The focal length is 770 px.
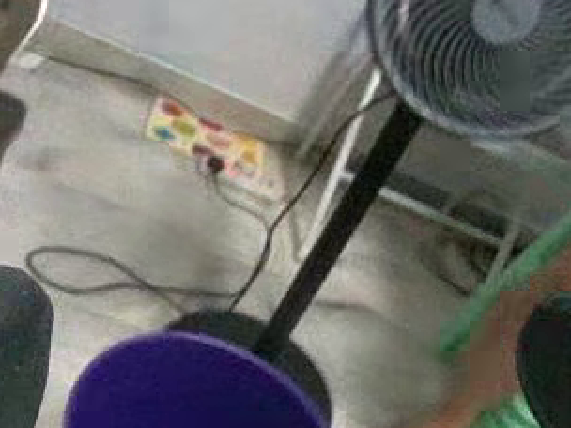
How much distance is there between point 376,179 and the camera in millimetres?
993

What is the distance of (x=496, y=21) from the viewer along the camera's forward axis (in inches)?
30.57

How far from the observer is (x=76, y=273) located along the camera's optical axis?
4.057ft

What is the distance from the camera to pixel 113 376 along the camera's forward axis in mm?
753

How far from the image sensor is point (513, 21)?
2.543ft

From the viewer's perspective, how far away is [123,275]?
128.1 cm

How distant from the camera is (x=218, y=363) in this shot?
80.9cm

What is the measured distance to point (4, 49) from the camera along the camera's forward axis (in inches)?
21.52

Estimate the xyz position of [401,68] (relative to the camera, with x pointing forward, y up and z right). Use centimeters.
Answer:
(81.2, 14.9, 11.7)

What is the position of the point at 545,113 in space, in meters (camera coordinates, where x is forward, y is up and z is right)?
(0.799, 0.100, 0.259)

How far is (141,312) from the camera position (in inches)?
48.65
